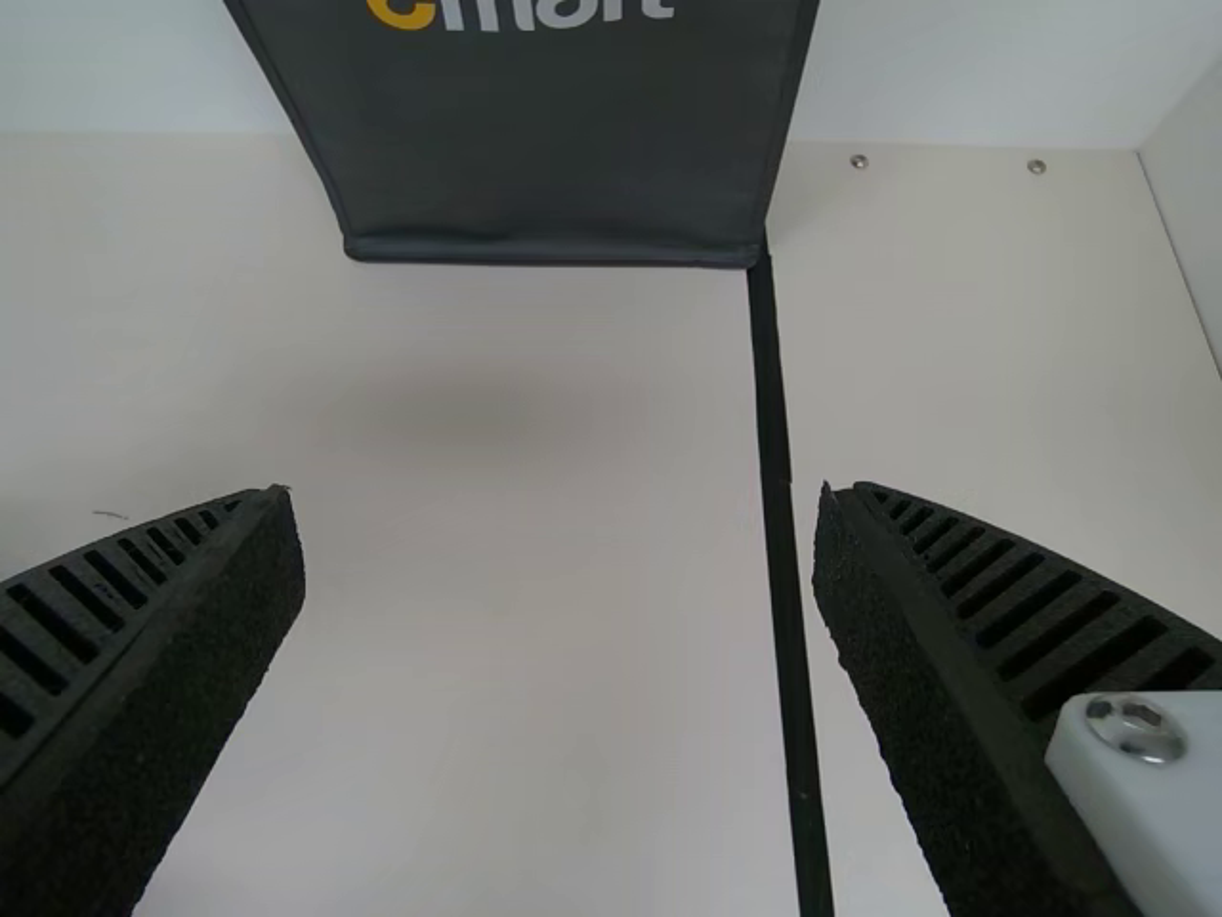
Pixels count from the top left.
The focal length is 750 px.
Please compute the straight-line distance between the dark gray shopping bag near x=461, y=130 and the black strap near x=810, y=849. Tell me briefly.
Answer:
Estimated: 444mm.
